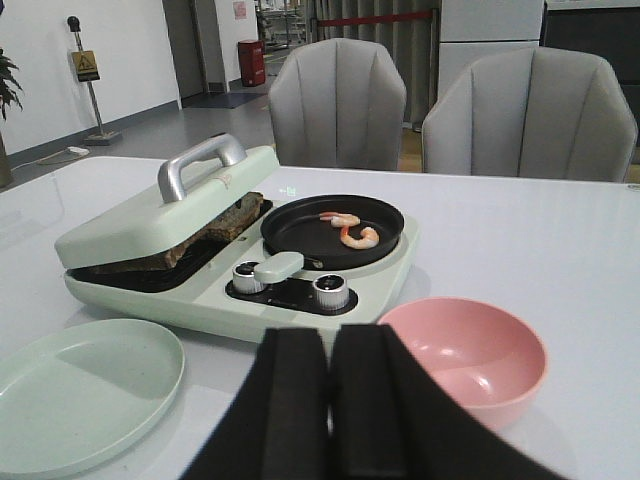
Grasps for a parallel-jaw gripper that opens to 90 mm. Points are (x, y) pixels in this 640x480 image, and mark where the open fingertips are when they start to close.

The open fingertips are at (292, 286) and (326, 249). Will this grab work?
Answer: No

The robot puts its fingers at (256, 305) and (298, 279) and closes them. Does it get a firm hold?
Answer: No

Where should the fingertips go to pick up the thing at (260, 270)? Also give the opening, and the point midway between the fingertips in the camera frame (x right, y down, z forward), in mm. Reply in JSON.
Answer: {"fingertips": [[249, 307], [307, 269]], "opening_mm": 79, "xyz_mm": [-35, 55, 458]}

